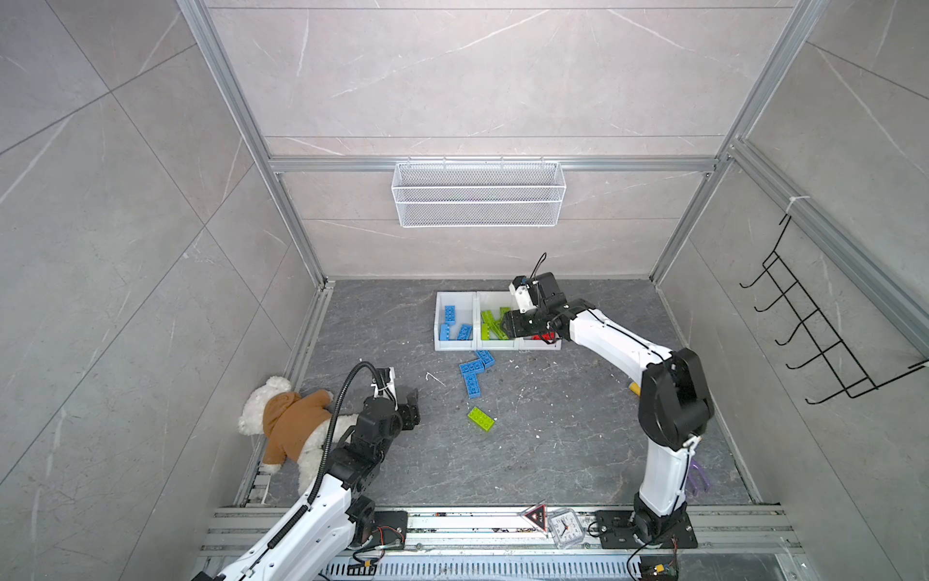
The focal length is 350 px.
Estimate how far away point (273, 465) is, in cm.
81.3
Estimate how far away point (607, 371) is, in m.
1.00
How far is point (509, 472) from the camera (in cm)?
83.1
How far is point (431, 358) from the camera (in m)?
1.03
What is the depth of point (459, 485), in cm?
81.3
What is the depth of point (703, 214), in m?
1.04
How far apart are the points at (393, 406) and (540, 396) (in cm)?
45.6
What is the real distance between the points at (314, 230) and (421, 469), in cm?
78.7
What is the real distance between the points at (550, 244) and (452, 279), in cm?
35.3
